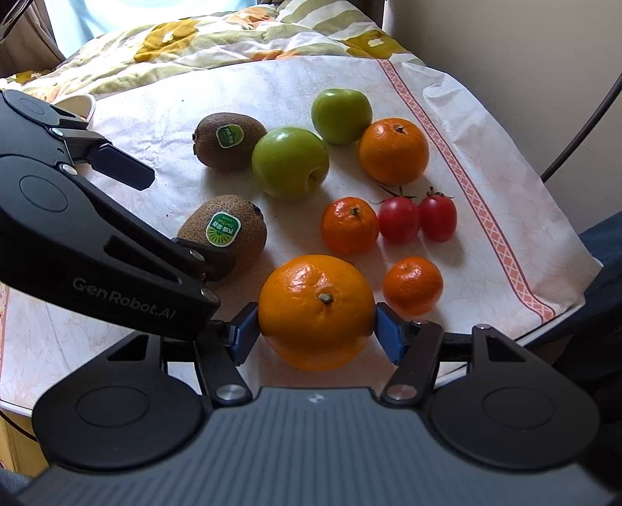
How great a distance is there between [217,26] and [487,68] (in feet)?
2.82

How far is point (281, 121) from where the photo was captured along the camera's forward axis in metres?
0.27

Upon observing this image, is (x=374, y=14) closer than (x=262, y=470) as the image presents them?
No

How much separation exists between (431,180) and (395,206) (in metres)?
0.08

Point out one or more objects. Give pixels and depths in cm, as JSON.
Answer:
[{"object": "cloth-covered counter", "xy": [163, 97], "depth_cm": 29.8}]

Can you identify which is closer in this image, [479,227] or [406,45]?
[479,227]

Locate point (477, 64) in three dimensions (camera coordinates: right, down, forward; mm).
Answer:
(527, -562, 696)

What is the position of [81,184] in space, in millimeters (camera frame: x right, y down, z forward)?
(-87, -21, 81)

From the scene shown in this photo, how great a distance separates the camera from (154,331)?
75 mm

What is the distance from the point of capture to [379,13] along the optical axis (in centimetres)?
108.2

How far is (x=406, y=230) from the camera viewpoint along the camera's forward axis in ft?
0.63

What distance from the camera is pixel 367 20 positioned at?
0.82m

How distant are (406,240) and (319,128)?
0.411ft

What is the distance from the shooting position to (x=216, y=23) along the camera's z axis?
716 mm

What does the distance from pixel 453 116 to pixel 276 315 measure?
11.43 inches

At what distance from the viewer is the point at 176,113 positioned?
0.914ft

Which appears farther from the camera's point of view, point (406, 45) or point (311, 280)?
point (406, 45)

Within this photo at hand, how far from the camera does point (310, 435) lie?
0.147ft
